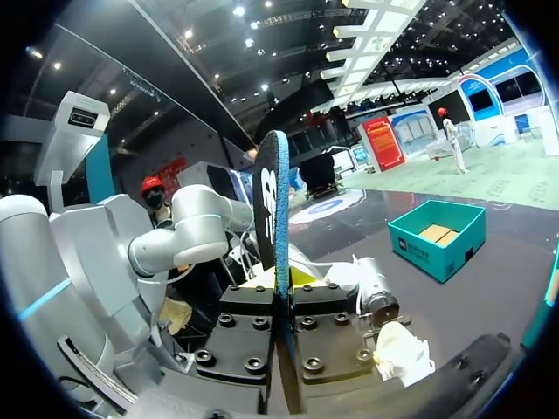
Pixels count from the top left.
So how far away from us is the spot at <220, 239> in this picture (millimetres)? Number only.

416

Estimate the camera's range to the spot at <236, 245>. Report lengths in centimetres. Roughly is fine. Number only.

239

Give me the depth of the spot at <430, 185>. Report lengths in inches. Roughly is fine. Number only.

127

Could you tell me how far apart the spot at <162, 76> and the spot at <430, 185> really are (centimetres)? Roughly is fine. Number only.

770

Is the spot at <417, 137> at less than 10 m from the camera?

Yep

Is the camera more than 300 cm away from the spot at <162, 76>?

Yep

